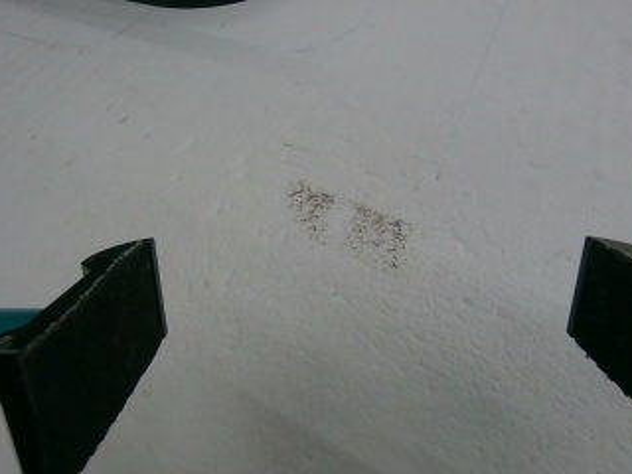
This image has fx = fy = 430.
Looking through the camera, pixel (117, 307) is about 3.0 inches away.
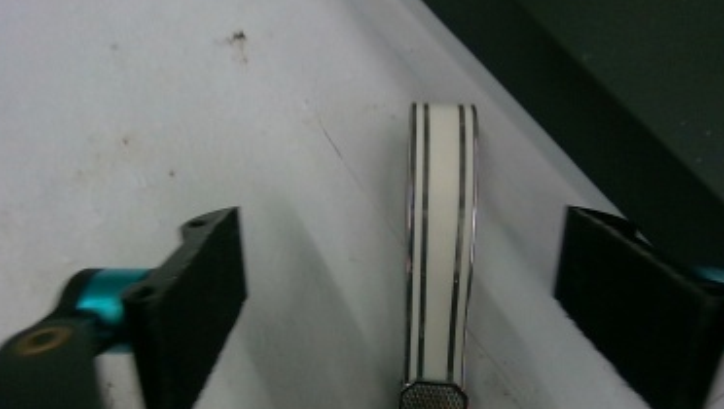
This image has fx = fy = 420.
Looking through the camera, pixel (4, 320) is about 4.6 inches away.
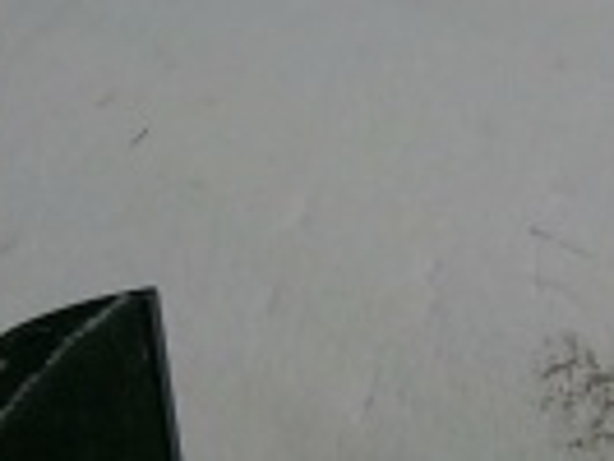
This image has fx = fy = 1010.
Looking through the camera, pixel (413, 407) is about 6.3 inches away.
